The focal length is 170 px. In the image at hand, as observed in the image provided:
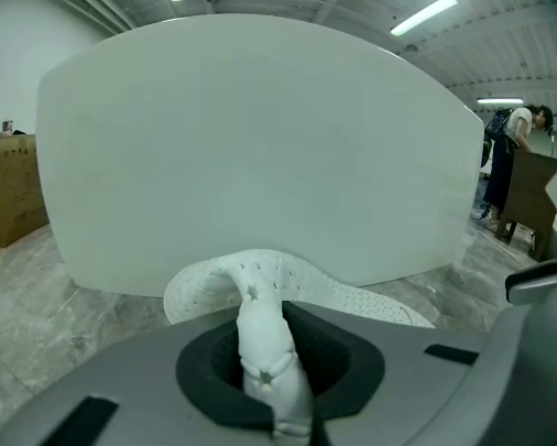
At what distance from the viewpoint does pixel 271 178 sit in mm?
278

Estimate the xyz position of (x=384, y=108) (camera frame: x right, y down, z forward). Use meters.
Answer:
(0.208, -0.221, 0.258)

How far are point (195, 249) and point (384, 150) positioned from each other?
427mm

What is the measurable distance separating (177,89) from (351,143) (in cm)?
30.9

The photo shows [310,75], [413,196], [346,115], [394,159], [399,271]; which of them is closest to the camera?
[310,75]

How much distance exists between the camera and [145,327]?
0.254 m

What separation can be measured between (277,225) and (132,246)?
31.0cm

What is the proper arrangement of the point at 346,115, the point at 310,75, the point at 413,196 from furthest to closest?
the point at 413,196, the point at 346,115, the point at 310,75

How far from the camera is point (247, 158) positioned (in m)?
0.259

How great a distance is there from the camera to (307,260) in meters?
0.358

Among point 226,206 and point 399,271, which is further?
point 399,271

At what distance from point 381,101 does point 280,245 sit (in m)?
0.347

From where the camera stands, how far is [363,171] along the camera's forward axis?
0.986ft

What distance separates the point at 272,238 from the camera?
32.2cm

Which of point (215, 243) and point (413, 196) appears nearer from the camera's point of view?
point (215, 243)

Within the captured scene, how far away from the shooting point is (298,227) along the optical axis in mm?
323

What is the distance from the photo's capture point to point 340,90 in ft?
0.777

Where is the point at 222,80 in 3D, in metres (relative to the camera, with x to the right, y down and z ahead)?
(-0.083, -0.222, 0.205)

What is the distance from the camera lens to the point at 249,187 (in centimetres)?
27.8

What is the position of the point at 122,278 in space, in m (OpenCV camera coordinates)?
(-0.376, 0.134, 0.299)

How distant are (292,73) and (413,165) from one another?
1.051 ft

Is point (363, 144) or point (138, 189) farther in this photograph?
point (363, 144)

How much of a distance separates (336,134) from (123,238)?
46.3 centimetres
